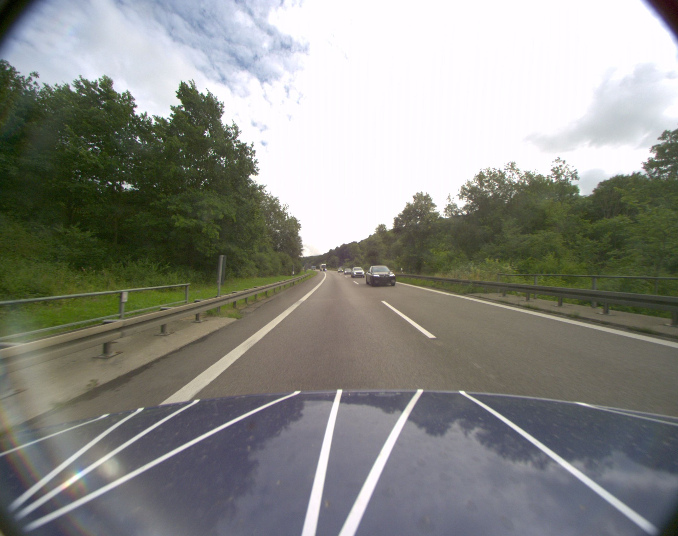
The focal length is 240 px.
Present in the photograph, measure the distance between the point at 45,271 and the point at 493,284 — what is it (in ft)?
72.5

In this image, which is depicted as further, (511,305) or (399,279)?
(399,279)

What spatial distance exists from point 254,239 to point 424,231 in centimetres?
2359

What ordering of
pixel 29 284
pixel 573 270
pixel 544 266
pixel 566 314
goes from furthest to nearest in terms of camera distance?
pixel 544 266
pixel 573 270
pixel 29 284
pixel 566 314

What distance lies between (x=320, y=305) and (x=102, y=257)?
13.6 meters

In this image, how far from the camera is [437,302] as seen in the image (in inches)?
432

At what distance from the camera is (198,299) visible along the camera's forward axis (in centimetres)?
1205

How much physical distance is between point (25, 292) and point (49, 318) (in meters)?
1.63

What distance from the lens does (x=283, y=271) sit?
146 ft

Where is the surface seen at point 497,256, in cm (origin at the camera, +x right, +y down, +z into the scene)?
(1467, -132, 2227)

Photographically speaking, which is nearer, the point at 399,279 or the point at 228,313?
the point at 228,313

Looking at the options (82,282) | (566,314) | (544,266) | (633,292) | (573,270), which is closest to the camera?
(566,314)

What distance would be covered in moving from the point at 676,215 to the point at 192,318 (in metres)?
19.0

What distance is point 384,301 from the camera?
11.9 meters

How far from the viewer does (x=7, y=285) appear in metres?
7.21

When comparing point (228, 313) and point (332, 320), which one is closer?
point (332, 320)

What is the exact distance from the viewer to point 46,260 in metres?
12.1

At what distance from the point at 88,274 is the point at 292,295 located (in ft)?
38.5

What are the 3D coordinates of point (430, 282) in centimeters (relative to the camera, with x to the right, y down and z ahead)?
(691, 92, 1832)

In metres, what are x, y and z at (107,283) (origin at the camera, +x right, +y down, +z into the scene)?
(-11.02, 0.60, 11.26)

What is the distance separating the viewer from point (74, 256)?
43.4ft

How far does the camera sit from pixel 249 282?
2349 centimetres

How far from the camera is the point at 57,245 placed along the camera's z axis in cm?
1324
